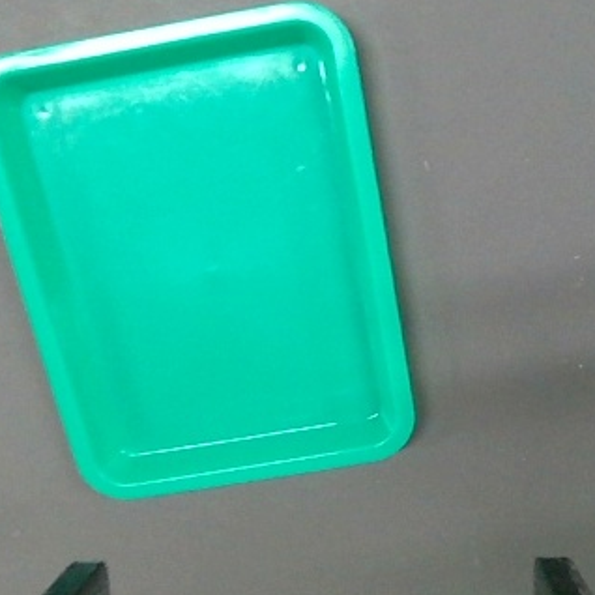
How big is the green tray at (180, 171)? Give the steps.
Physical size ≈ 33.2 cm
Opposite edges: (151, 28), (235, 482)
Size in the image = sqrt((235 - 151)^2 + (482 - 28)^2) = 462 px
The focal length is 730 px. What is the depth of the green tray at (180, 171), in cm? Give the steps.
Depth = focal length * physical size / size in the image = 730 * 33.2 / 462 = 52.5 cm
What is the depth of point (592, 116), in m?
0.515
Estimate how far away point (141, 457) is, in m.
0.580
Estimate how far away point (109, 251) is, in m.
0.538
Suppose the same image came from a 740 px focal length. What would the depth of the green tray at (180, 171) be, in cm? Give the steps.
Depth = focal length * physical size / size in the image = 740 * 33.2 / 462 = 53.2 cm
